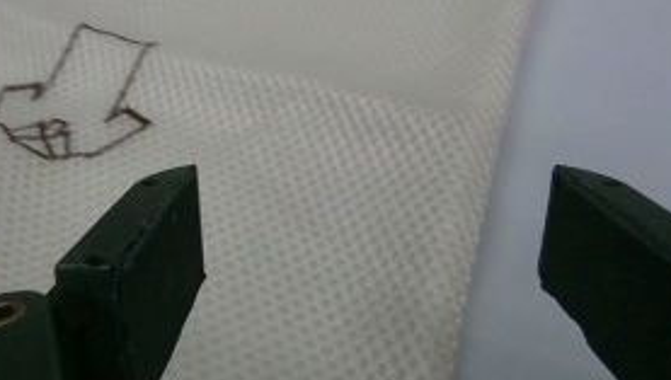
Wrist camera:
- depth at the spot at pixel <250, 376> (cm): 13.5
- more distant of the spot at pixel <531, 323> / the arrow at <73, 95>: arrow at <73, 95>
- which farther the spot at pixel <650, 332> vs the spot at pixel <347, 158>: spot at pixel <347, 158>
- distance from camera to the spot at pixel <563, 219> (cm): 9.2
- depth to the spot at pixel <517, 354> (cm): 13.8
